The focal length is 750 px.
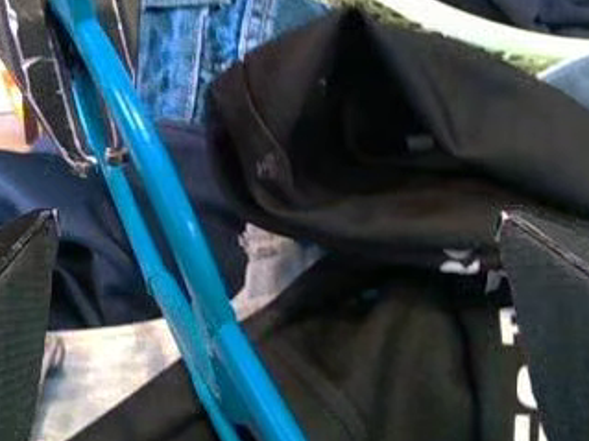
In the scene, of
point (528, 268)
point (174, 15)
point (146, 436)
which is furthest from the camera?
point (174, 15)

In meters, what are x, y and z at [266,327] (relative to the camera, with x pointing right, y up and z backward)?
(-0.008, -0.028, -0.208)

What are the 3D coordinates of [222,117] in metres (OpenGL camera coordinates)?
(-0.018, 0.026, -0.187)

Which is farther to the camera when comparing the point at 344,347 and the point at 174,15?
the point at 174,15

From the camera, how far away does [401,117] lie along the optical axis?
7.92 inches

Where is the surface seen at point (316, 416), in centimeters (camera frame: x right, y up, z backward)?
(0.5, -4.6, -18.8)

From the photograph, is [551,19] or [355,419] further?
[551,19]

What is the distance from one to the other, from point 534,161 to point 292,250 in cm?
7.5

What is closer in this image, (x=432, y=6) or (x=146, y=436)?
(x=146, y=436)

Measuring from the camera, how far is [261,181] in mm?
187

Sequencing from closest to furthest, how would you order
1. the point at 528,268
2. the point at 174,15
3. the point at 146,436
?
1. the point at 528,268
2. the point at 146,436
3. the point at 174,15

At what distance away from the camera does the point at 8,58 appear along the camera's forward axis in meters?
0.143

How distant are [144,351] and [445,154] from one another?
0.317 feet

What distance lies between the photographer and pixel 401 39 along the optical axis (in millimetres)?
192

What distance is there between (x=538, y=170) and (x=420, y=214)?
0.102ft

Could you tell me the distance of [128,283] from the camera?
229mm

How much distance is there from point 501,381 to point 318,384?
0.043 meters

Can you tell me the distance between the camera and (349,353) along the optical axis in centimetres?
19.9

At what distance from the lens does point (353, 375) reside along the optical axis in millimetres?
195

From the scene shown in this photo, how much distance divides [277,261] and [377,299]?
0.037 meters

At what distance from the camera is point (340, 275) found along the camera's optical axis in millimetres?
212

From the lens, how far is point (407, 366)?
0.195 metres

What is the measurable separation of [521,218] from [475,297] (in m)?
0.092
